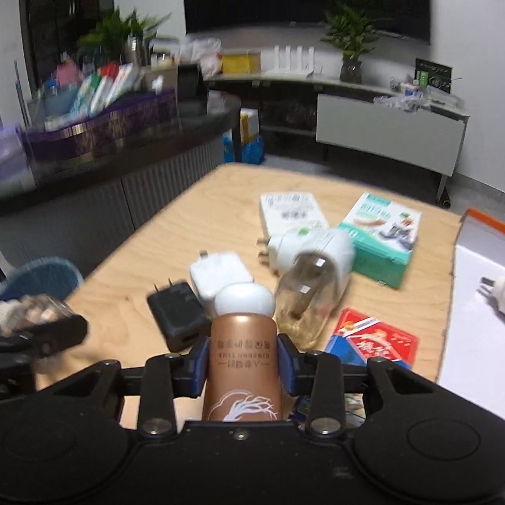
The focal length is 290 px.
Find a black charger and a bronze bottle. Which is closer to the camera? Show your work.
Black charger: at (177, 315), depth ≈ 18.5 cm
Bronze bottle: at (242, 373), depth ≈ 11.0 cm
Comparison: 11.0 < 18.5
Closer: bronze bottle
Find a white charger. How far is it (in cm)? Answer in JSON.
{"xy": [218, 274], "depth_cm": 19.7}
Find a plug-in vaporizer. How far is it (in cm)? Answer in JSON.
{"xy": [311, 267], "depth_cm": 17.1}
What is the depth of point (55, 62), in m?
1.78
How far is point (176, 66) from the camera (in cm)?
48.2
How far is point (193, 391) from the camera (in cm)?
9.3
